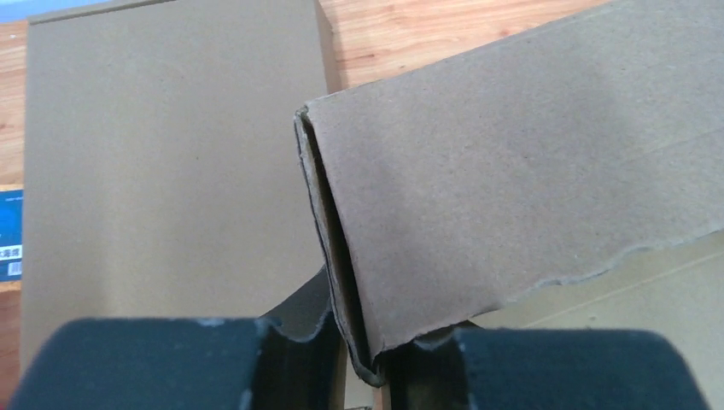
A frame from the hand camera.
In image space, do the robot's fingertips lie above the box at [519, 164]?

No.

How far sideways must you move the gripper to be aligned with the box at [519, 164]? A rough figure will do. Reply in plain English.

Relative to the jaws, the side-to-side position of the box at [519, 164] is 4 cm to the right.

